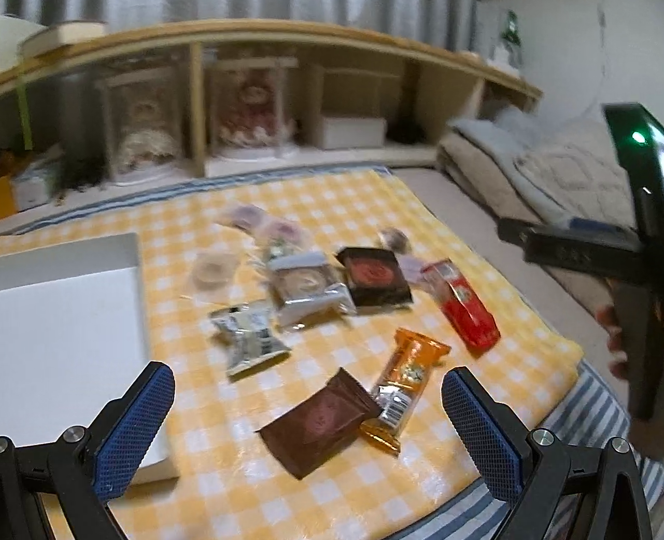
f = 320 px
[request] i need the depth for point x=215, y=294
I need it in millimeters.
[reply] 314 millimeters.
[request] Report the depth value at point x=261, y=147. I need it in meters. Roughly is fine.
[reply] 0.57 meters.
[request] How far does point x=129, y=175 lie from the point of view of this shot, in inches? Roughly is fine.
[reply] 18 inches.
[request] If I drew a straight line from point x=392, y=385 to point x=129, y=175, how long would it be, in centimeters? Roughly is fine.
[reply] 52 centimeters.
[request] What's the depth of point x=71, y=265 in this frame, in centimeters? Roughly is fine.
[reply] 27 centimeters.
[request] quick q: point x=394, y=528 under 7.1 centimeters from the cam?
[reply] No.
